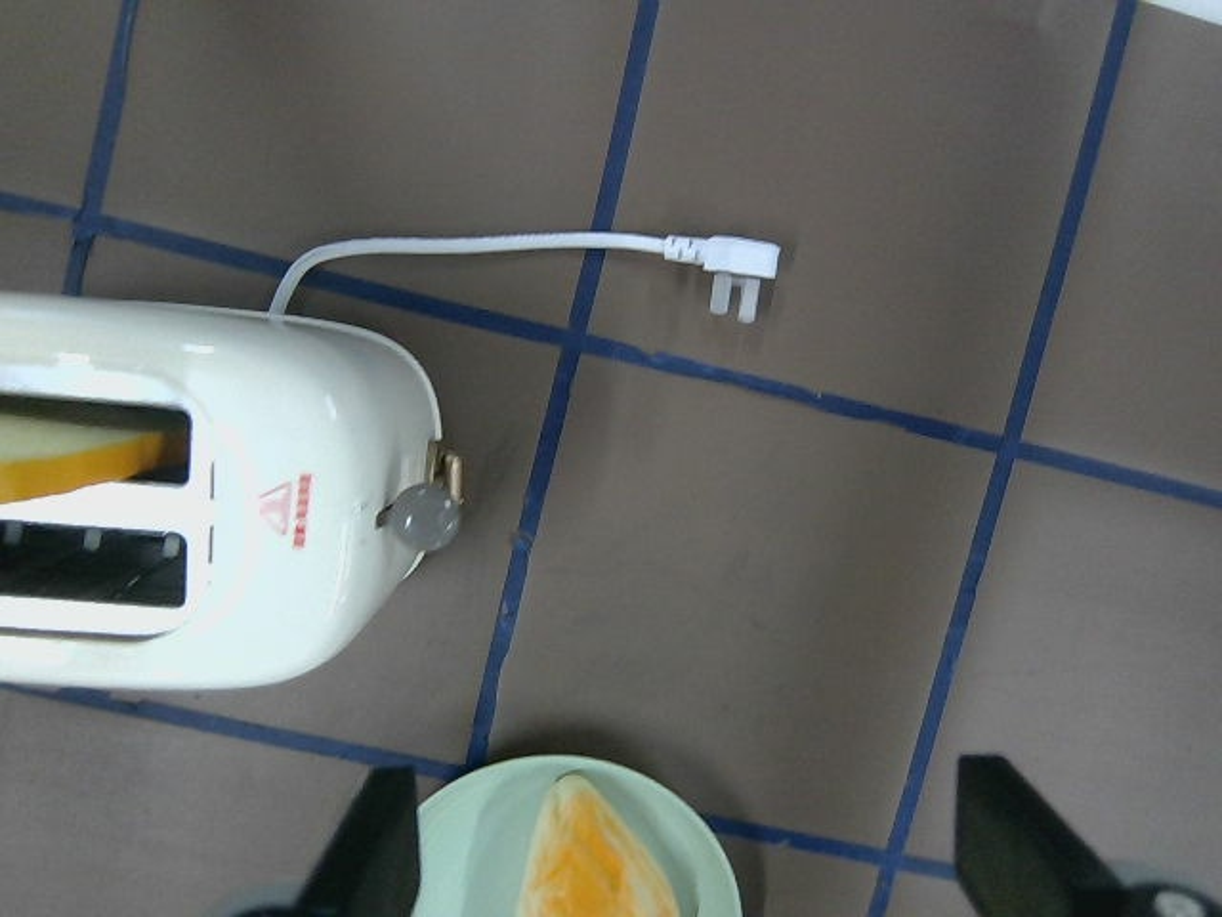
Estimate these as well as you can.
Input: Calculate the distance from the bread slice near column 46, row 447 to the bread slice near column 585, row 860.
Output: roughly 30.8 centimeters
